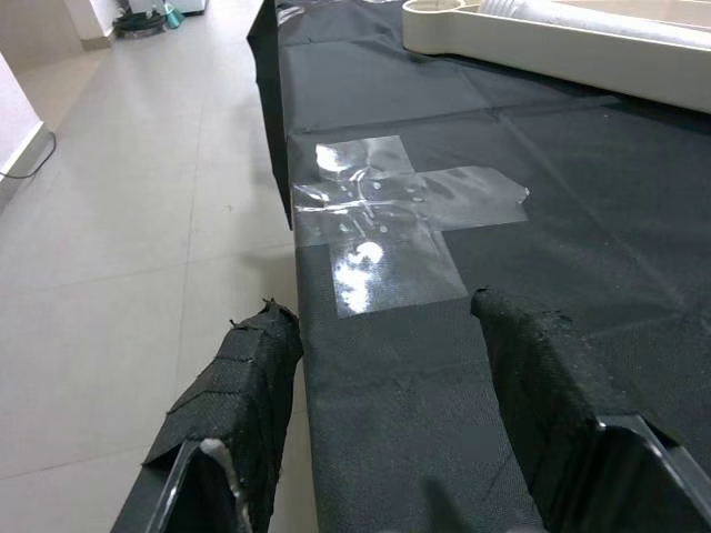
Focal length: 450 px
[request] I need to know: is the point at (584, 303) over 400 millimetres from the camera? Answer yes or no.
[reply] No
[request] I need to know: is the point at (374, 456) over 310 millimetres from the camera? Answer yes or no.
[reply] No
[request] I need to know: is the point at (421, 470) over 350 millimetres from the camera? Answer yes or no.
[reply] No
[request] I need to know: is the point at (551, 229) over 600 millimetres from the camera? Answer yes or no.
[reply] No
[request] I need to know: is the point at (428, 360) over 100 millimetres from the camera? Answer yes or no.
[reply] Yes
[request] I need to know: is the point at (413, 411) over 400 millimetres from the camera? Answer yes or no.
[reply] No
